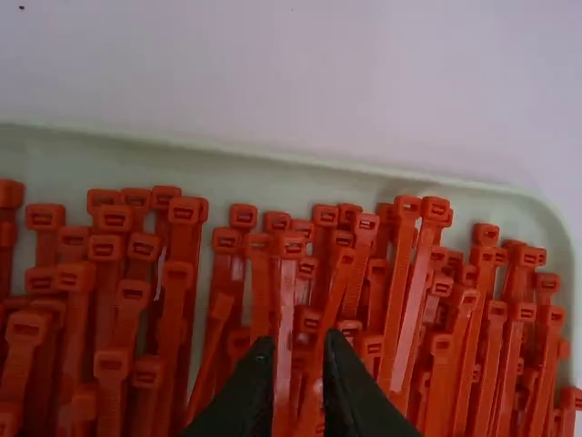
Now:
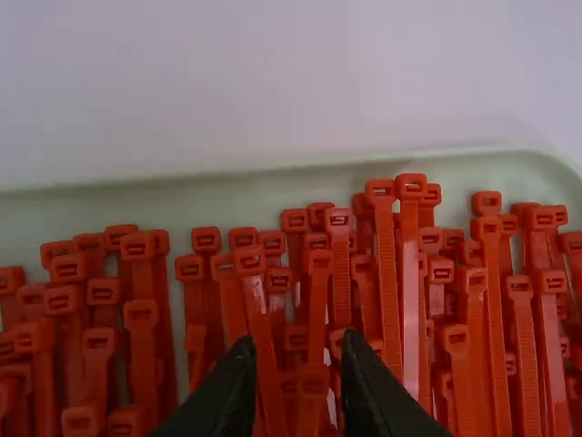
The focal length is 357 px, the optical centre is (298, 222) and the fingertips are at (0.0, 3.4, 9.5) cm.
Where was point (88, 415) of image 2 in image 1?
[120, 359]
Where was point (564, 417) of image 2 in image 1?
[506, 424]
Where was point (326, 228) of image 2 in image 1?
[354, 229]
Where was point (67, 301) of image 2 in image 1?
[112, 250]
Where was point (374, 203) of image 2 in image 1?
[401, 216]
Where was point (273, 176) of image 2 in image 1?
[313, 170]
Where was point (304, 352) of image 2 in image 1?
[314, 335]
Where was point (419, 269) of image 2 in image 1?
[425, 281]
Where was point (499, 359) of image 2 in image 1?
[469, 368]
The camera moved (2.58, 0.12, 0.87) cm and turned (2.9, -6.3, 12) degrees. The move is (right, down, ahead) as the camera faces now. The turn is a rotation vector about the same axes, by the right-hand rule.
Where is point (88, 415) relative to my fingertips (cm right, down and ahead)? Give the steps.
Same point in image 1: (120, 359)
Lens distortion: small
Corrected for the turn = (120, 359) rotated by (-2.9, 6.3, -12) degrees = (196, 403)
Parallax in x = 196 - 88 = 108 px
Pixels from centre = 196 - 298 = -102 px
Depth = (focal length * move right - pixels from centre * move ahead) / parallax = (357 * 2.58 - (-102) * 0.87) / 108 = (921.06 - (-88.74)) / 108 = 1009.8 / 108 = 9.3 cm
Right of the camera = (x - centre x) * depth / focal length = (88 - 298) * 9.3 / 357 = -5.5 cm
Down from the camera = (y - centre y) * depth / focal length = (415 - 222) * 9.3 / 357 = 5.0 cm
From the fingertips = (right, down, depth) - fingertips = (-5.5, 5.0, 9.3) - (0.0, 3.4, 9.5) = (-5.5, 1.6, -0.2) cm
Between the fingers? no
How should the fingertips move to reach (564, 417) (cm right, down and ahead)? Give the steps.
Same point in image 1: (506, 424)
Lens distortion: small
Corrected for the turn = (506, 424) rotated by (-2.9, 6.3, -12) degrees = (615, 409)
Parallax in x = 615 - 564 = 51 px
Pixels from centre = 615 - 298 = 317 px
Depth = (focal length * move right - pixels from centre * move ahead) / parallax = (357 * 2.58 - 317 * 0.87) / 51 = (921.06 - 275.79) / 51 = 645.27 / 51 = 12.7 cm
Right of the camera ≈ 9.6 cm
Down from the camera ≈ 7.1 cm
From the fingertips = (right, down, depth) - fingertips = (9.6, 7.1, 12.7) - (0.0, 3.4, 9.5) = (9.6, 3.7, 3.2) cm
Between the fingers? no
